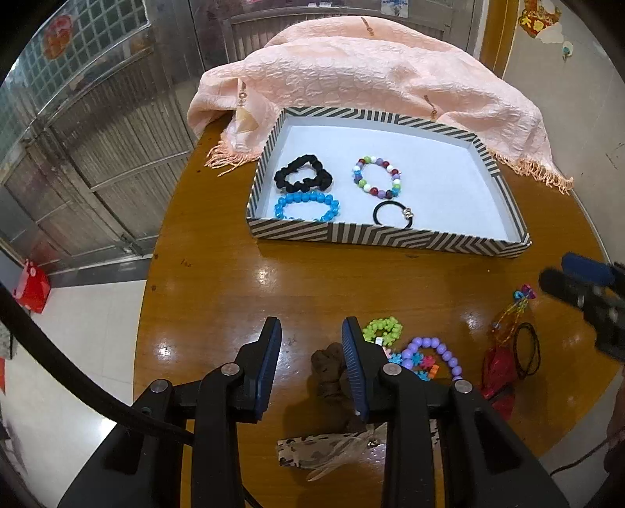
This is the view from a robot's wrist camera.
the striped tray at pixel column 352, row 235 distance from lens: 22.3 centimeters
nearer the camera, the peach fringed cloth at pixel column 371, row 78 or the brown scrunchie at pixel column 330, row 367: The brown scrunchie
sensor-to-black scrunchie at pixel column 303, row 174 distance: 29.0 centimeters
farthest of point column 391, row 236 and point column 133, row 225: Point column 133, row 225
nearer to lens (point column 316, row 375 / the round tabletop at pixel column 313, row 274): Point column 316, row 375
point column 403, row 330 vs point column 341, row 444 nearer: Point column 341, row 444
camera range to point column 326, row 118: 32.9 centimeters
